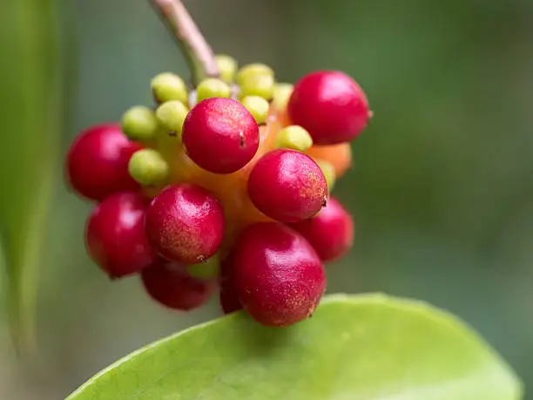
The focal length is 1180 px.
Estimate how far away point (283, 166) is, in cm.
11.0
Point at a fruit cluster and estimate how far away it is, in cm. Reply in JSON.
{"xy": [224, 189], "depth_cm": 11.6}
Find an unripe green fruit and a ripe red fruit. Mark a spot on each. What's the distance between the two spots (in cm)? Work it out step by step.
Unripe green fruit: at (148, 167), depth ≈ 11.7 cm
Ripe red fruit: at (277, 274), depth ≈ 11.2 cm
Gap across the image ≈ 1.6 cm
Depth gap = 11.7 − 11.2 = 0.5 cm
Straight-line distance = √(gap across the image² + depth gap²) = √(1.6² + 0.5²) = 1.7 cm
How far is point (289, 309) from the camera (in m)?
0.112
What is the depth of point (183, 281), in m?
0.122
